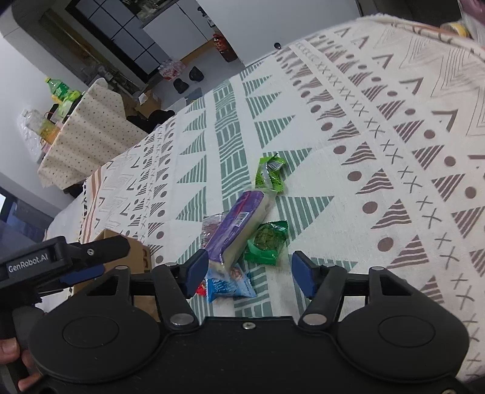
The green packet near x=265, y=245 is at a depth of 23.1 cm.
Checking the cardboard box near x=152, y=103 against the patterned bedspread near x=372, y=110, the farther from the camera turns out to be the cardboard box.
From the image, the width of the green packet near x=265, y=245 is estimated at 3.7 cm.
